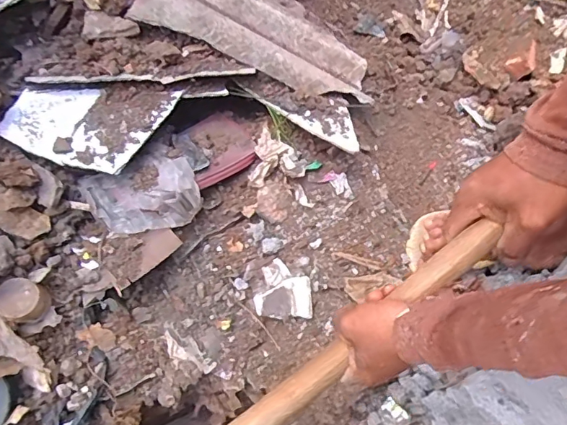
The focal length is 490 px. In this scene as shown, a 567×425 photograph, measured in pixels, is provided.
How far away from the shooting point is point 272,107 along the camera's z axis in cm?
65.0

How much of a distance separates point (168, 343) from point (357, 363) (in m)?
0.254

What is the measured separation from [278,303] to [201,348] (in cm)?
10.5

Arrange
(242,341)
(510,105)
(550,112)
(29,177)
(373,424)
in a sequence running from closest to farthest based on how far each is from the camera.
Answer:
(550,112) → (29,177) → (242,341) → (373,424) → (510,105)

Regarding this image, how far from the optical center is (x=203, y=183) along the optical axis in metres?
0.605

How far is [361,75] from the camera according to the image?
72.2cm

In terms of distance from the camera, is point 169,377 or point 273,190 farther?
point 273,190

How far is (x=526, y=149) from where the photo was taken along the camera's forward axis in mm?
361

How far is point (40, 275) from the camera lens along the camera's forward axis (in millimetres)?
522

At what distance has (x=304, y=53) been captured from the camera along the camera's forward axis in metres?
0.694

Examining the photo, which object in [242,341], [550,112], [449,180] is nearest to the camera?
[550,112]

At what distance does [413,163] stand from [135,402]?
0.509 m

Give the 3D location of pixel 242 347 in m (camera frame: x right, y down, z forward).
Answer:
(-0.050, 0.164, 0.594)

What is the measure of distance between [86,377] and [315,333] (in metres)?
0.268

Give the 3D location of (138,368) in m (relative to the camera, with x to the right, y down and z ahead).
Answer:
(-0.166, 0.178, 0.556)

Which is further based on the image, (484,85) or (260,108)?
(484,85)

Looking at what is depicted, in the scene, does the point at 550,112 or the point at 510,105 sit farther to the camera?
the point at 510,105

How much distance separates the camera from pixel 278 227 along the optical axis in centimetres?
64.8

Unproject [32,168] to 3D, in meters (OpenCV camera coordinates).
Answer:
(-0.273, -0.048, 0.537)

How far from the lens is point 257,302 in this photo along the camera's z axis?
1.936 feet

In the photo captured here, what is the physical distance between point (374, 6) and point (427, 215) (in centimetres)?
43.8

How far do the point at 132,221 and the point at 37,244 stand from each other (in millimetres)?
102

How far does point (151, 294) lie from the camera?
0.608m
